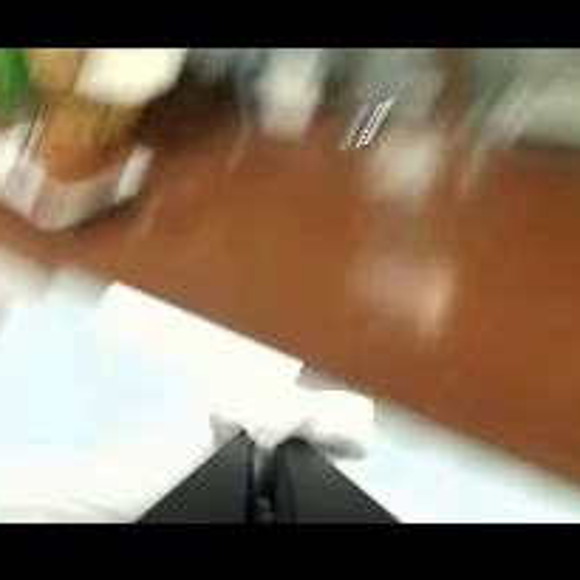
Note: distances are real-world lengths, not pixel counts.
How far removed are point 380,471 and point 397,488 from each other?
0.086 feet

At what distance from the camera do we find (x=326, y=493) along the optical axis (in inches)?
5.67

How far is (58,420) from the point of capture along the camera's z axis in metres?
0.825

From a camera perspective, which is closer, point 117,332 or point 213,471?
point 213,471

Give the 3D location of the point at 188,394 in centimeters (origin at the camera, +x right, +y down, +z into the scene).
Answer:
(-13.5, 13.9, 85.2)

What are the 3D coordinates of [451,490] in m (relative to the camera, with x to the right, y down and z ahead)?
(0.178, 0.222, 0.716)

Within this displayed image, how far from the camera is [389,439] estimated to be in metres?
0.779

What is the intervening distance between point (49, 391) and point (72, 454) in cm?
11.8

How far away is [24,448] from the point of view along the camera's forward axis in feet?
2.605

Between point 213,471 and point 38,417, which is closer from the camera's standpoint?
point 213,471

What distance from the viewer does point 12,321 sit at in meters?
0.978

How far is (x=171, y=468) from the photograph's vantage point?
0.762m

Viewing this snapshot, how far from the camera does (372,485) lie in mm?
730

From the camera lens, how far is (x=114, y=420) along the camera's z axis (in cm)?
82.2

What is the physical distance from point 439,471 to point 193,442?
295 mm

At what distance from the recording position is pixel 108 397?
85.3 centimetres

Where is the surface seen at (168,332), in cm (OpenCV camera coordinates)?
(-18.0, 6.3, 95.0)

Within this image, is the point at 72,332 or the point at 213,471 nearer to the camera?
the point at 213,471

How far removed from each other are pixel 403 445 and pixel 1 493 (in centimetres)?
48.2

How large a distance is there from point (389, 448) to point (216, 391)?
0.782ft

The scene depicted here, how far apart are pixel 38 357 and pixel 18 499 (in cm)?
23.4
